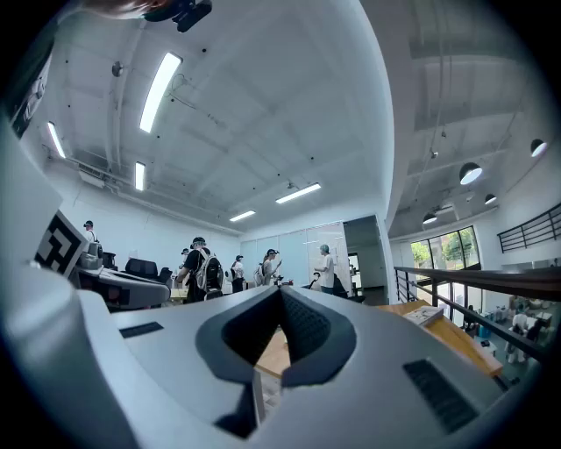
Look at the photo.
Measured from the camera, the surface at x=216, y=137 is 2.36 meters away.
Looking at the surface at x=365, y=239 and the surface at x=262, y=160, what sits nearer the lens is the surface at x=262, y=160.
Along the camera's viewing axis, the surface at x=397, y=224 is 4.41 meters out.
